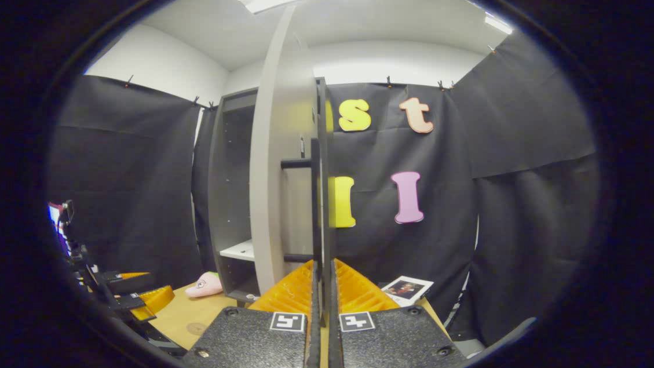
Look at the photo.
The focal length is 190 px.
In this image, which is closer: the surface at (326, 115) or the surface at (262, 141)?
the surface at (262, 141)

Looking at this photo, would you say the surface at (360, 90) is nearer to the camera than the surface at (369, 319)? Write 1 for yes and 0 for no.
0

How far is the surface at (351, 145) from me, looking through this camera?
approx. 0.987 m

